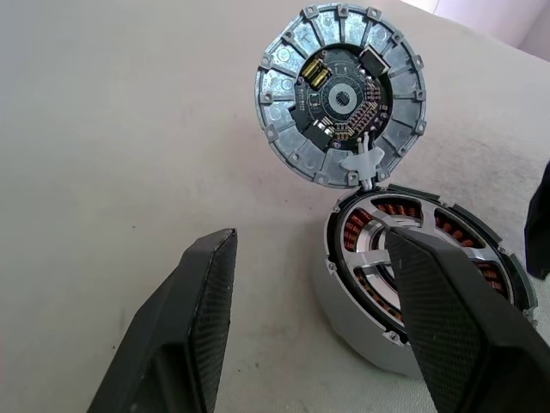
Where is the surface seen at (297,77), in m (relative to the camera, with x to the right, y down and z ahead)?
(0.011, -0.063, 0.162)

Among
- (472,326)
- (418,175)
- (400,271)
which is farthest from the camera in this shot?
(418,175)

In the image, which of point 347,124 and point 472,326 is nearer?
point 472,326

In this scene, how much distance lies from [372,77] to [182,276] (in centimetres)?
14.6

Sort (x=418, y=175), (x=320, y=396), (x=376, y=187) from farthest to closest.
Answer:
(x=418, y=175) > (x=376, y=187) > (x=320, y=396)

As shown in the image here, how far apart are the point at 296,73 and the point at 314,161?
0.140 feet

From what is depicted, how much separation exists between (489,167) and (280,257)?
21.7cm

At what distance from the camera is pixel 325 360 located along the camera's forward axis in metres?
0.140

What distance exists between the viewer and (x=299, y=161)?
6.43 inches

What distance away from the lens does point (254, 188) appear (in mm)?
205

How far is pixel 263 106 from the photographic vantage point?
0.159m

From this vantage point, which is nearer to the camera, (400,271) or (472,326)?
(472,326)

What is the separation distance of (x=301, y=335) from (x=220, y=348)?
74 millimetres

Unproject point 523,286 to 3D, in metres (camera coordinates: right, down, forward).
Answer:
(0.105, 0.033, 0.140)

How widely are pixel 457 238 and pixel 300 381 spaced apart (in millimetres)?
98

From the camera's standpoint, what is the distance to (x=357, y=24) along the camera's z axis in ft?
0.538

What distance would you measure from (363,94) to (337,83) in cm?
1.5

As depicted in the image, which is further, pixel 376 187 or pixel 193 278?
pixel 376 187

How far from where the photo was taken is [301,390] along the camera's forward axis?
13.0cm

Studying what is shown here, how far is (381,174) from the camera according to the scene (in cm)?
17.2

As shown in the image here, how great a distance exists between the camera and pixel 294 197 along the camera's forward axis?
0.674 ft

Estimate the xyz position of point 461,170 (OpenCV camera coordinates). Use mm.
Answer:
(149, -30, 269)

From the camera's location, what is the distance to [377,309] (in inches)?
4.87
